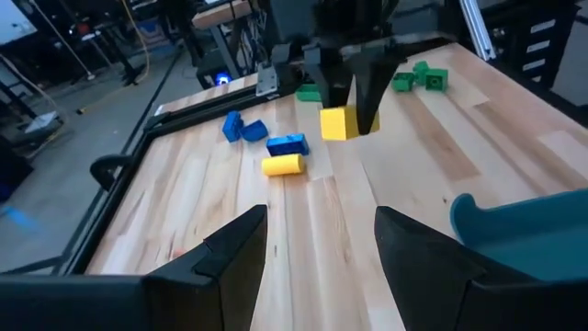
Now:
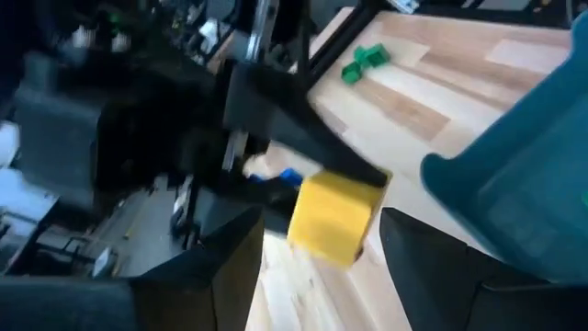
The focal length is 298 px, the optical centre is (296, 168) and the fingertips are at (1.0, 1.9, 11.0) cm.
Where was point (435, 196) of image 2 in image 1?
[459, 235]
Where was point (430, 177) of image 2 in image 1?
[458, 217]
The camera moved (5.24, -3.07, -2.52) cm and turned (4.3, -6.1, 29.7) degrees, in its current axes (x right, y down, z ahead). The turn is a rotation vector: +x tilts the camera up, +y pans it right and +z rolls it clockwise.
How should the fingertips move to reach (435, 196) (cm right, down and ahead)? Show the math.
Match in image 1: (459, 235)
Lens distortion: small
Without the rotation = (459, 235) rotated by (-4.3, 6.1, -29.7) degrees = (523, 157)
Disparity in x = 523 - 435 = 88 px
Pixels from centre = 523 - 296 = 227 px
Depth = (focal length * move right - pixels from centre * move ahead) / disparity = (298 * 5.24 - 227 * (-2.52)) / 88 = (1561.52 - (-572.04)) / 88 = 2133.56 / 88 = 24.2 cm
Right of the camera = (x - centre x) * depth / focal length = (435 - 296) * 24.2 / 298 = 11.3 cm
Down from the camera = (y - centre y) * depth / focal length = (196 - 168) * 24.2 / 298 = 2.3 cm
From the fingertips = (right, down, depth) - fingertips = (11.3, 2.3, 24.2) - (1.0, 1.9, 11.0) = (10.3, 0.4, 13.2) cm
Would the fingertips close on that exact spot? no
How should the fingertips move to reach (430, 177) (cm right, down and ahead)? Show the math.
Match in image 1: (458, 217)
Lens distortion: small
Without the rotation = (458, 217) rotated by (-4.3, 6.1, -29.7) degrees = (511, 141)
Disparity in x = 511 - 430 = 81 px
Pixels from centre = 511 - 296 = 215 px
Depth = (focal length * move right - pixels from centre * move ahead) / disparity = (298 * 5.24 - 215 * (-2.52)) / 81 = (1561.52 - (-541.8)) / 81 = 2103.32 / 81 = 26.0 cm
Right of the camera = (x - centre x) * depth / focal length = (430 - 296) * 26.0 / 298 = 11.7 cm
Down from the camera = (y - centre y) * depth / focal length = (177 - 168) * 26.0 / 298 = 0.8 cm
From the fingertips = (right, down, depth) - fingertips = (11.7, 0.8, 26.0) - (1.0, 1.9, 11.0) = (10.7, -1.1, 15.0) cm
Would the fingertips close on that exact spot? no
